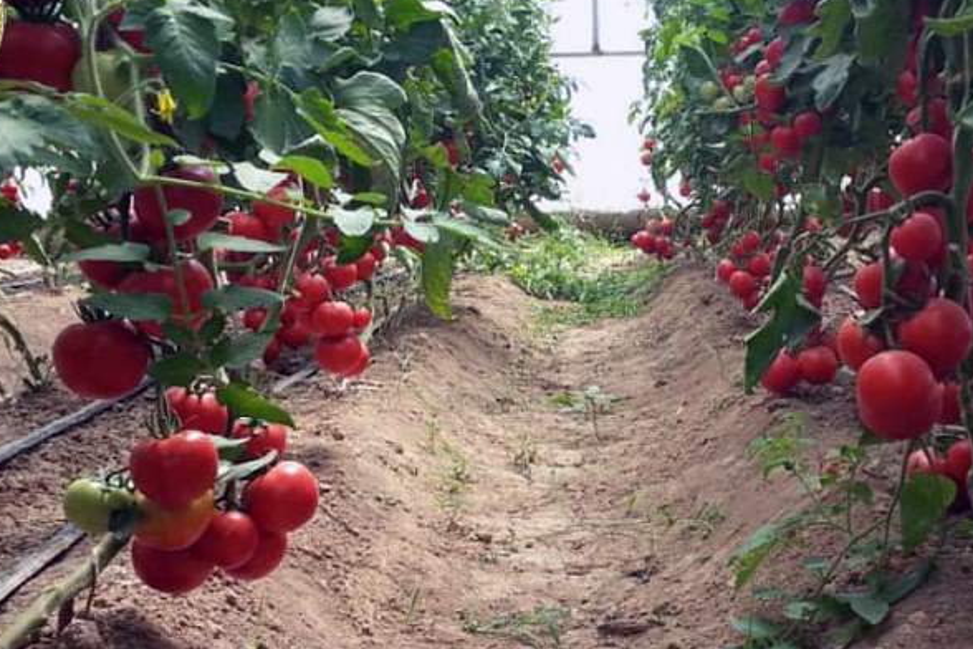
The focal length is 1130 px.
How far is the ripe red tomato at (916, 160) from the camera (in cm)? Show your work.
Opposite edges: (887, 163), (952, 163)
Physical span ~ 9.3 cm
Span in the image = 952 - 887 = 65 px
Distance from the camera = focal length * physical span / span in the image = 1130 * 9.3 / 65 = 161.7 cm
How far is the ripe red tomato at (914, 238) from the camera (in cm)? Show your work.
Opposite edges: (890, 238), (946, 238)
Physical span ~ 7.9 cm
Span in the image = 946 - 890 = 56 px
Distance from the camera = focal length * physical span / span in the image = 1130 * 7.9 / 56 = 159.4 cm
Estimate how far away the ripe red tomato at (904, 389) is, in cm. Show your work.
Opposite edges: (898, 349), (898, 442)
Physical span ~ 12.3 cm
Span in the image = 442 - 349 = 93 px
Distance from the camera = focal length * physical span / span in the image = 1130 * 12.3 / 93 = 149.5 cm
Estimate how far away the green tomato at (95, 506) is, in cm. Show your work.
Opposite edges: (62, 506), (137, 506)
Physical span ~ 9.4 cm
Span in the image = 137 - 62 = 75 px
Distance from the camera = focal length * physical span / span in the image = 1130 * 9.4 / 75 = 141.6 cm
